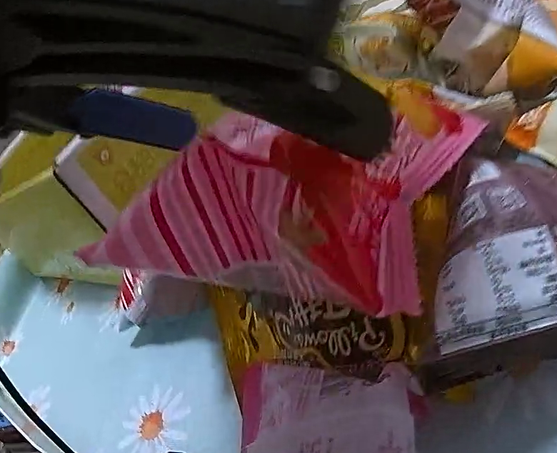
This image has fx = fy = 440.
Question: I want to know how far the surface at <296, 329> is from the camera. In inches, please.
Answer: Approx. 6.9in

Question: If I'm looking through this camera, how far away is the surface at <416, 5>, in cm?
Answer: Approx. 20.5cm

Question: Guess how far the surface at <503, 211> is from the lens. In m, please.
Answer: Approx. 0.135m

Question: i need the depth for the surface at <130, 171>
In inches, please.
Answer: Approx. 11.0in

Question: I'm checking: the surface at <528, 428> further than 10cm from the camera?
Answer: Yes

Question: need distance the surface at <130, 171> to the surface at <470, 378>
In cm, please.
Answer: Approx. 24.1cm

